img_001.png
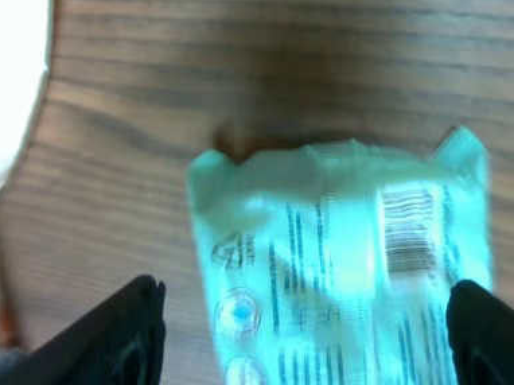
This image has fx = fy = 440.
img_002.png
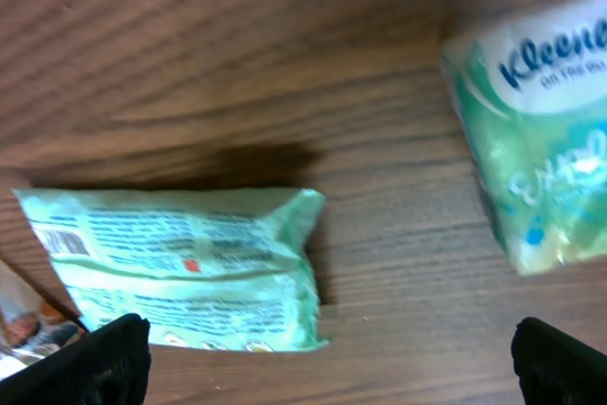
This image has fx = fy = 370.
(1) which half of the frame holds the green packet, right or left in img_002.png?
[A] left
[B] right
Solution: A
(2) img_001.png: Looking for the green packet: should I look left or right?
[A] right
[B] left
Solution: A
